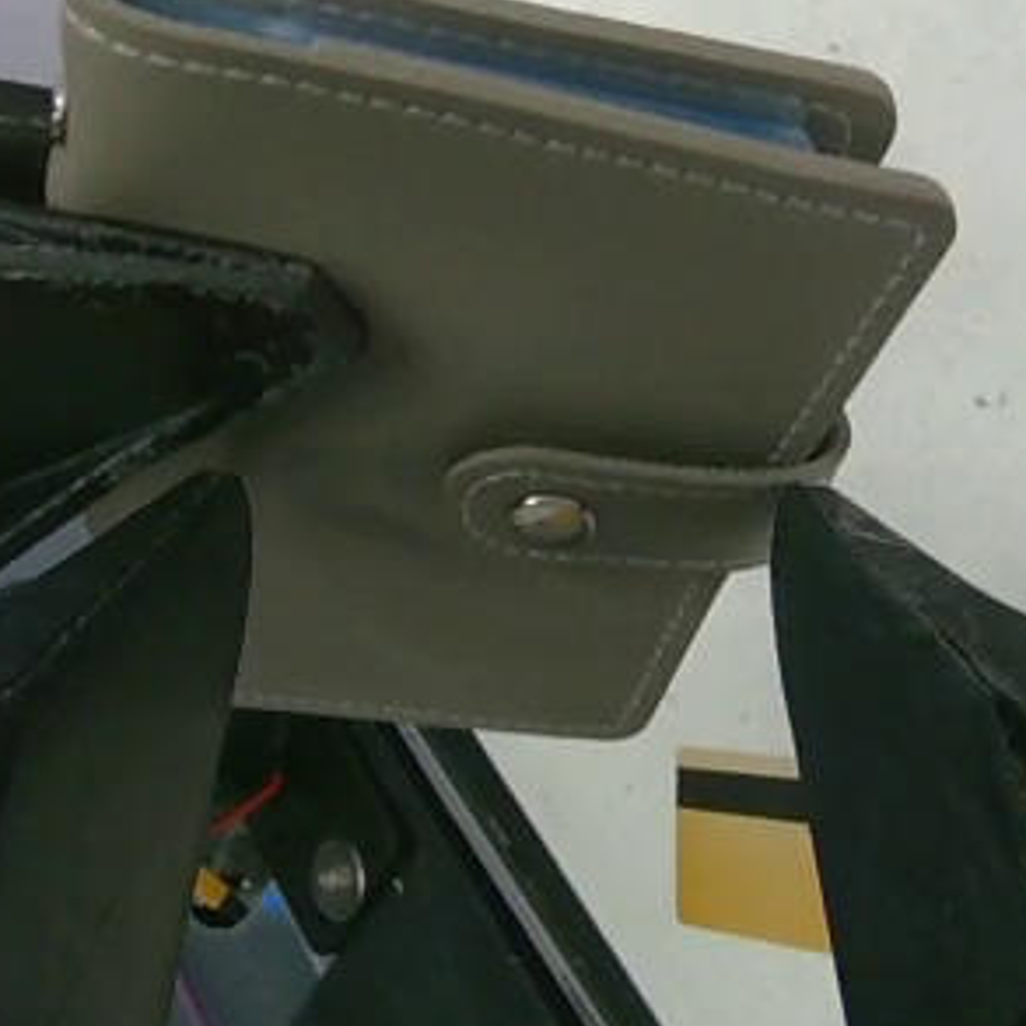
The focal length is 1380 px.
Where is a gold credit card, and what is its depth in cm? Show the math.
Location: (747, 880)
Opposite edges: (752, 758), (752, 936)
Size in pixels = 936 − 758 = 178 px
Physical size ≈ 5.2 cm
Distance from the camera = focal length × physical size ÷ size in pixels = 1380 × 5.2 ÷ 178 = 40.3 cm
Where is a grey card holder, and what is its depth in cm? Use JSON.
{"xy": [632, 250], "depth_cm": 12.7}
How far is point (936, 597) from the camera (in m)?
0.106
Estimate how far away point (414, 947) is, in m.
0.503
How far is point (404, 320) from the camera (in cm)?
13.6
